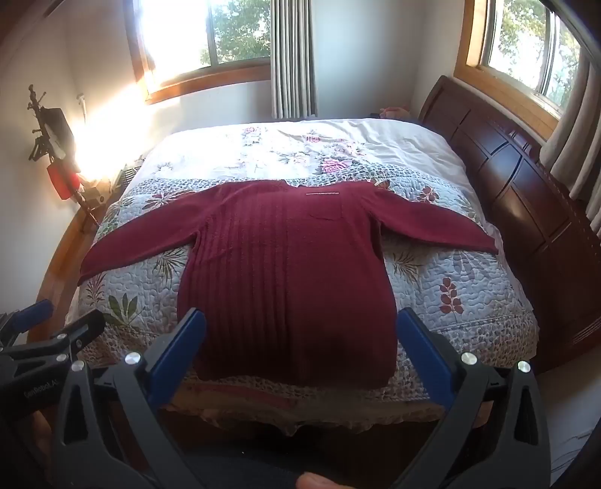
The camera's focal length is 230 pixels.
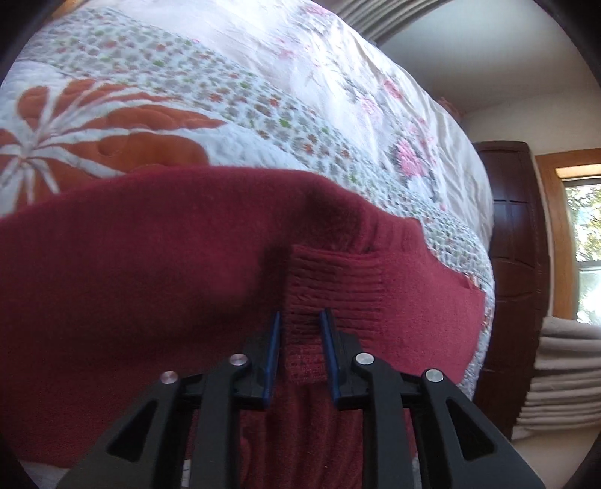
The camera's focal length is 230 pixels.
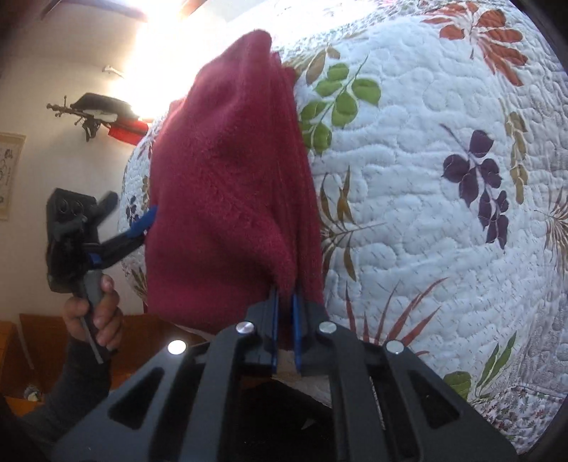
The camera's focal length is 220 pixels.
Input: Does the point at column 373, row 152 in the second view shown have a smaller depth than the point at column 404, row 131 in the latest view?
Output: no
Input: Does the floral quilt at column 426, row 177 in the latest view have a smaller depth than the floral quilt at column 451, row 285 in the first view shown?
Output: yes
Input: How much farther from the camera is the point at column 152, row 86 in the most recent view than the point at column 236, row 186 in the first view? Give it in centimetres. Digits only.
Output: 106.9
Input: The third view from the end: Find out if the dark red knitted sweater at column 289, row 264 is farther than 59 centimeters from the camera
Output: no
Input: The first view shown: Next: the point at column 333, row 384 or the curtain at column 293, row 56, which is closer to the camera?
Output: point at column 333, row 384
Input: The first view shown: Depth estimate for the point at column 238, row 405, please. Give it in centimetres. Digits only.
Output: 44.7
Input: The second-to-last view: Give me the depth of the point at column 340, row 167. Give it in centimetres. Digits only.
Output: 26.5
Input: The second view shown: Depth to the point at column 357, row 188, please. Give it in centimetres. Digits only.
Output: 27.9
